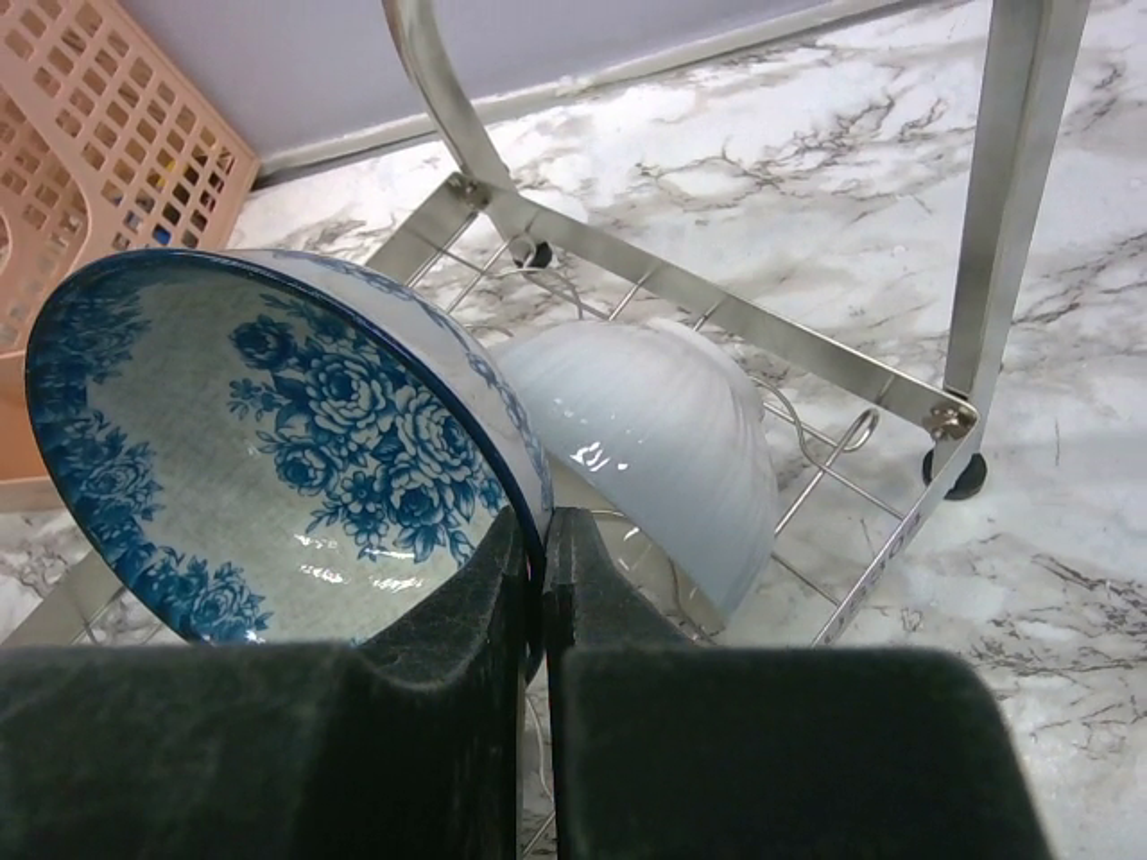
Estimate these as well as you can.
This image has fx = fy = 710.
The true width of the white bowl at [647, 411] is 8.7 cm.
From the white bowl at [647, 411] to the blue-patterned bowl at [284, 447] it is 9.4 cm.
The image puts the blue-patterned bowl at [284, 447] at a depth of 18.0 cm.
